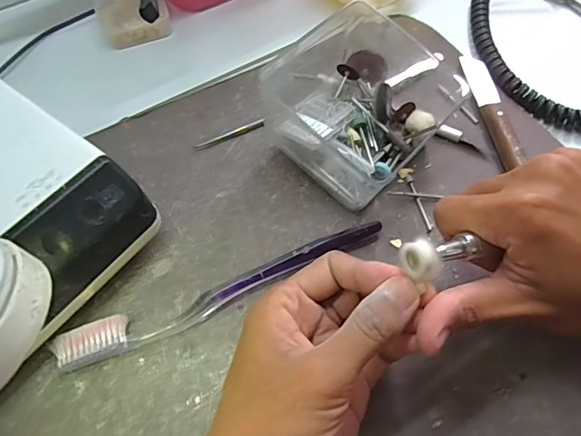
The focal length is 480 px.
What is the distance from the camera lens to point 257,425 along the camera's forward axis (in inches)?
7.39

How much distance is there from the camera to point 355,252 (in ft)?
0.962

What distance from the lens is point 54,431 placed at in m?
0.258

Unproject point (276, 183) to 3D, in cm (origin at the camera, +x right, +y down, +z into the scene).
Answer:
(-0.9, -2.3, 32.0)

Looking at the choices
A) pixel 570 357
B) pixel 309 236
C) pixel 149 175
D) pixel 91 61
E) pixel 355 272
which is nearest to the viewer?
pixel 355 272

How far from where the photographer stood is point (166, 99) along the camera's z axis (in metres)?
0.371

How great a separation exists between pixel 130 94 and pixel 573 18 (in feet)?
1.228

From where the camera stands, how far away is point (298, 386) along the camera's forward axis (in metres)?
0.190

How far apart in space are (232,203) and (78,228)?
0.312 feet

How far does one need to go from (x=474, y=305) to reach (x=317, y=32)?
18.2cm

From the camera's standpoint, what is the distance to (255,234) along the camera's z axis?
303 millimetres

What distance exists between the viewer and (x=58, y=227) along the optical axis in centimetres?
24.7

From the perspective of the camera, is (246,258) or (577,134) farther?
(577,134)

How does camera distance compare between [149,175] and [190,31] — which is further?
[190,31]

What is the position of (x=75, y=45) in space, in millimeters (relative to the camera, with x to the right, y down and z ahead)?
(-170, -138, 386)

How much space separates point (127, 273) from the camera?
0.983 ft

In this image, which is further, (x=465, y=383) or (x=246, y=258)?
(x=246, y=258)

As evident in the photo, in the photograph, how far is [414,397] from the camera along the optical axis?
9.85 inches

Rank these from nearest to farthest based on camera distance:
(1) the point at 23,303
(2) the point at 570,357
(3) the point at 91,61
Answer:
(1) the point at 23,303 → (2) the point at 570,357 → (3) the point at 91,61

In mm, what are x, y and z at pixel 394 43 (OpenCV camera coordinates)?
(67, -113, 298)

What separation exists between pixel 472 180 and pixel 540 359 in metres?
0.118

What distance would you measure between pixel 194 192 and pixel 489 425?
21.9 cm

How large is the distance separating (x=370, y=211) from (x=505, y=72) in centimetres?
15.7
